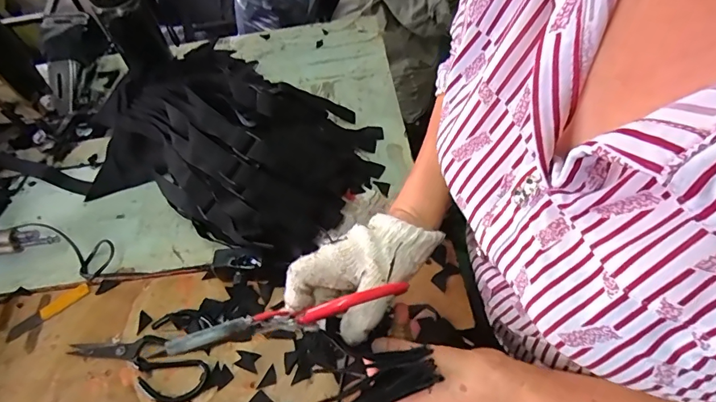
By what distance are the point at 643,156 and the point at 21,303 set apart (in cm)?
71.1

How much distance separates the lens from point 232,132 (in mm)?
565

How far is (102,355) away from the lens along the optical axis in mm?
531

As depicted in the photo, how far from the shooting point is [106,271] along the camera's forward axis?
1.923 feet

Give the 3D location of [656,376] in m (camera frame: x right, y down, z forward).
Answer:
(0.151, 0.089, 0.223)

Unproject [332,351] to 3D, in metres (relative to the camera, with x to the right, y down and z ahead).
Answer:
(-0.031, 0.183, 0.523)

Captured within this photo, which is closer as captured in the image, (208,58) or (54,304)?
(54,304)

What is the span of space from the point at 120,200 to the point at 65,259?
0.114 meters

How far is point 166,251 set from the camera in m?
0.612

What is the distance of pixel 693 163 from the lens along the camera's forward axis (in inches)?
5.86

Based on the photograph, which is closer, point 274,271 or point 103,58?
point 274,271

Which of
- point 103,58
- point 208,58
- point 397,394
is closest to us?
point 397,394

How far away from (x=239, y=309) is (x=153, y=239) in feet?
0.589

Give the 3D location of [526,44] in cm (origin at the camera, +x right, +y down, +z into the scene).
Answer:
(9.0, -8.5, 23.8)

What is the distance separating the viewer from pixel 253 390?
504mm

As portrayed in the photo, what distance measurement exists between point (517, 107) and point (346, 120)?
50.0cm

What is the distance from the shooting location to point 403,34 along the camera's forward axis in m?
1.496

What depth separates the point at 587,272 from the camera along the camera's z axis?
0.741 feet

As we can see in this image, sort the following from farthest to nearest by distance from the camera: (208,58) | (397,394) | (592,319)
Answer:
(208,58), (397,394), (592,319)

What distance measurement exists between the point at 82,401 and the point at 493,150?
1.775ft

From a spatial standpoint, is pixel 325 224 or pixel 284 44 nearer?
pixel 325 224

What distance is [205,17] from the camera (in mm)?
1723

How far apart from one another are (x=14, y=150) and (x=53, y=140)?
2.71 inches
